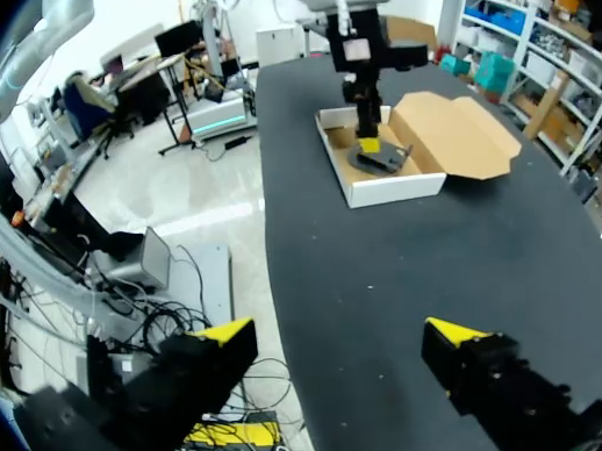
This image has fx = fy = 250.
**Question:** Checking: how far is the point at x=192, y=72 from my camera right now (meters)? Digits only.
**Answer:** 1.905

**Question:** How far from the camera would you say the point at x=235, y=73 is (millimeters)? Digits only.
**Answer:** 1713

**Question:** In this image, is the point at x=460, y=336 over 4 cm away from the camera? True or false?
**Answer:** true

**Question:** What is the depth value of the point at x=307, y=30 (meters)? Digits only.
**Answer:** 1.863

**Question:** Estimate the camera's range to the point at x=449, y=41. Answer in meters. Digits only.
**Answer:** 2.262

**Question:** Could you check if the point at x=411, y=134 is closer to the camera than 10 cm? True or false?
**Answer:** false

